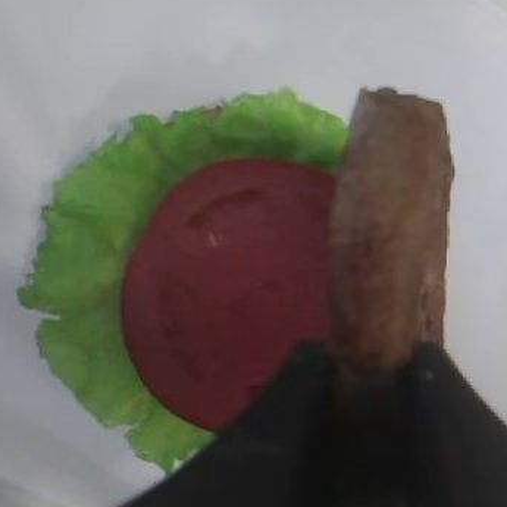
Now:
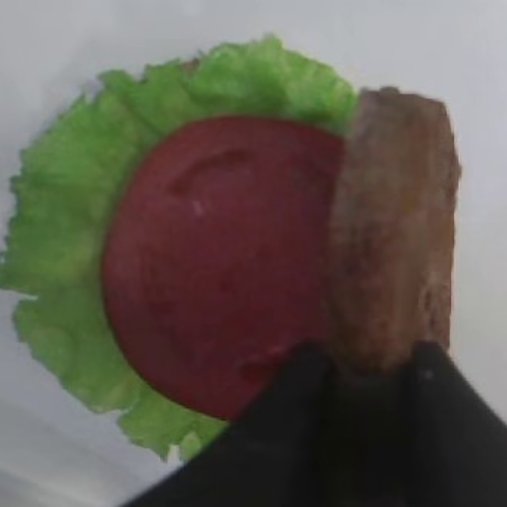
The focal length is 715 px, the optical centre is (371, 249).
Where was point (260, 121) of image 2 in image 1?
[273, 163]
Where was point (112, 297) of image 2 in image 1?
[130, 319]
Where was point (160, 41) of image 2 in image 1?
[184, 88]
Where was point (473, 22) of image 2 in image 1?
[468, 81]
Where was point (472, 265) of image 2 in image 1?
[462, 301]
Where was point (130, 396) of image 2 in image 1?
[138, 411]
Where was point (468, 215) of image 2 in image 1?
[459, 255]
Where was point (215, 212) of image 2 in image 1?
[228, 244]
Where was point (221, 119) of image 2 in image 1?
[237, 161]
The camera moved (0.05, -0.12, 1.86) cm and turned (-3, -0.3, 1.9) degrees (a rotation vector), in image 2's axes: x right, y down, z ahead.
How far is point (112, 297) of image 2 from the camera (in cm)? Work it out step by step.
In image 1: (130, 319)
Lens distortion: small
Without the rotation = (130, 319) rotated by (3, 0.3, -1.9) degrees = (137, 289)
Disparity in x = 137 - 112 = 25 px
Pixels from centre = 137 - 371 = -234 px
Depth = (focal length * move right - pixels from centre * move ahead) / disparity = (715 * 0.05 - (-234) * 1.86) / 25 = (35.75 - (-435.24)) / 25 = 470.99 / 25 = 18.8 cm
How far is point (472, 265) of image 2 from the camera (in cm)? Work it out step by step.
In image 1: (462, 301)
Lens distortion: small
Without the rotation = (462, 301) rotated by (3, 0.3, -1.9) degrees = (467, 260)
Disparity in x = 467 - 472 = -5 px, too small to triangulate
Depth ≈ 22.4 cm
